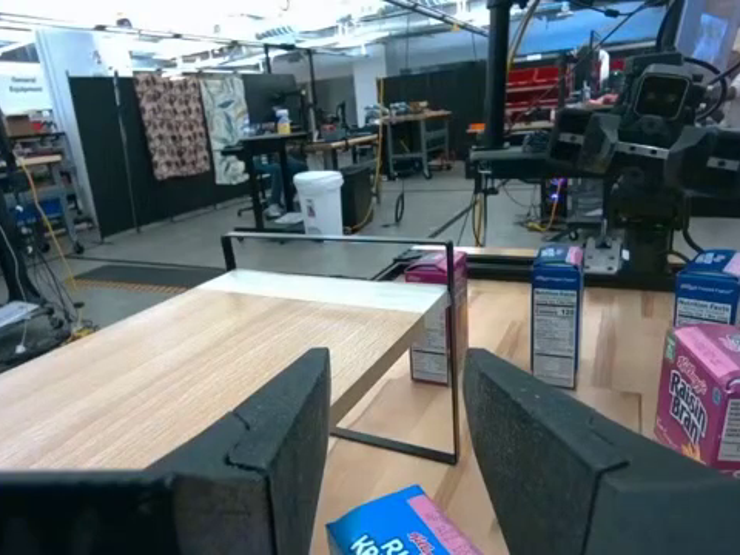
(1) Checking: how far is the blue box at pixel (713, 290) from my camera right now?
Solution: 38.7cm
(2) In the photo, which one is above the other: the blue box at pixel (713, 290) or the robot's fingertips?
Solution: The blue box at pixel (713, 290)
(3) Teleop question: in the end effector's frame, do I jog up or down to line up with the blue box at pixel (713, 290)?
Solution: Down
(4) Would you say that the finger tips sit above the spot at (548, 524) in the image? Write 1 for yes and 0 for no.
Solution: 1
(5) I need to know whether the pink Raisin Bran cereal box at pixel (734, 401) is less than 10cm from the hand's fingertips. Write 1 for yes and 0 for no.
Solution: 0
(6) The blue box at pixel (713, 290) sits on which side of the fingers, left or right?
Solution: Right
